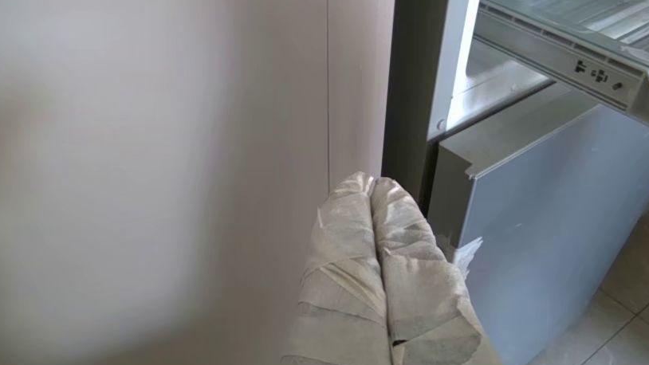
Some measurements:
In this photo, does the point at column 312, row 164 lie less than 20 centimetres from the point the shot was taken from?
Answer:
no
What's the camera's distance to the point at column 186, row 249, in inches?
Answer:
approximately 15.7 inches
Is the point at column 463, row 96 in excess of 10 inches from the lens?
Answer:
yes
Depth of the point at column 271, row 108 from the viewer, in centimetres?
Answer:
approximately 37.9 centimetres
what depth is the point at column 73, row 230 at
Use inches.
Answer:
approximately 12.9 inches
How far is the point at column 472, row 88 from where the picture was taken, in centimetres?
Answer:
approximately 50.0 centimetres
